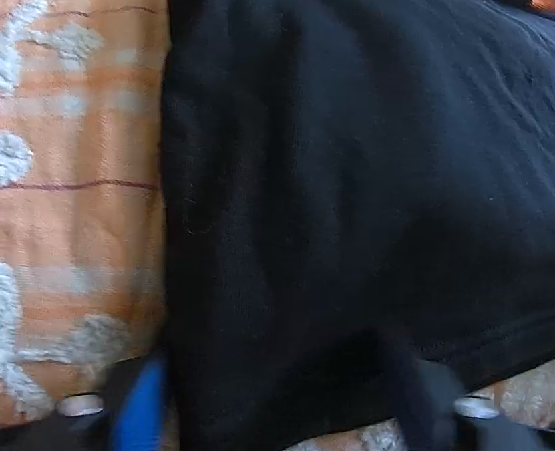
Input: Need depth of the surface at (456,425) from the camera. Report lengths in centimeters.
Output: In this image, the depth of the surface at (456,425) is roughly 7.2 centimeters.
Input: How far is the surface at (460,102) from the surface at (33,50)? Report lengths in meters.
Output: The straight-line distance between the surface at (460,102) and the surface at (33,50) is 0.167 meters.
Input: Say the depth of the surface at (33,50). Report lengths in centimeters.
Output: The camera is separated from the surface at (33,50) by 12.3 centimeters.
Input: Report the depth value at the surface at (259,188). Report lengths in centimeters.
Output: Looking through the camera, the surface at (259,188) is about 11.2 centimeters away.
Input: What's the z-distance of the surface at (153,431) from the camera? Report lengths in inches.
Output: The range from the camera to the surface at (153,431) is 3.2 inches.
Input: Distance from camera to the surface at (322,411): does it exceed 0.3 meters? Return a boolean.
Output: False
